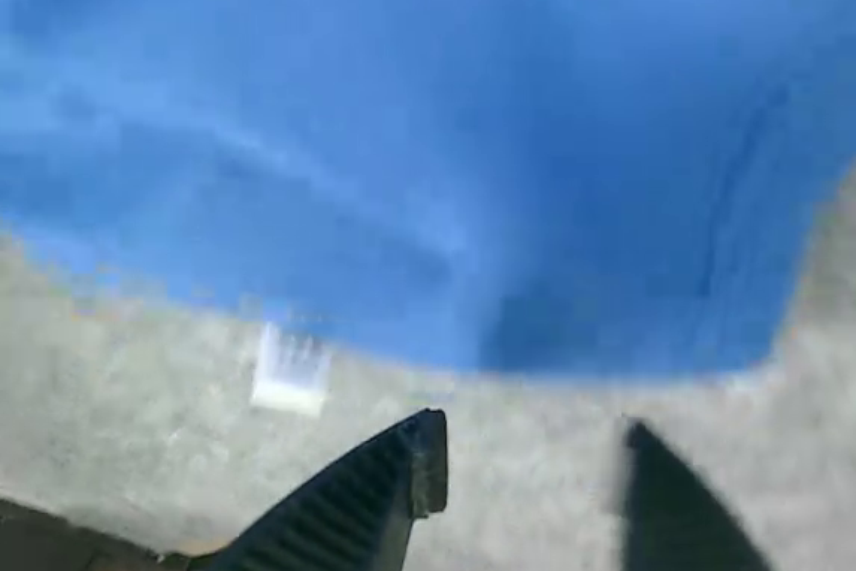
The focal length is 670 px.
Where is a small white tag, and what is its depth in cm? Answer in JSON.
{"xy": [292, 366], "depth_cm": 16.6}
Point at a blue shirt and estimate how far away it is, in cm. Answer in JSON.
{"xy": [448, 156], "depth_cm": 11.9}
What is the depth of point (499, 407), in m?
0.165
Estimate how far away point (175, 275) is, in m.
0.149
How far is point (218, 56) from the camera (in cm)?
11.2
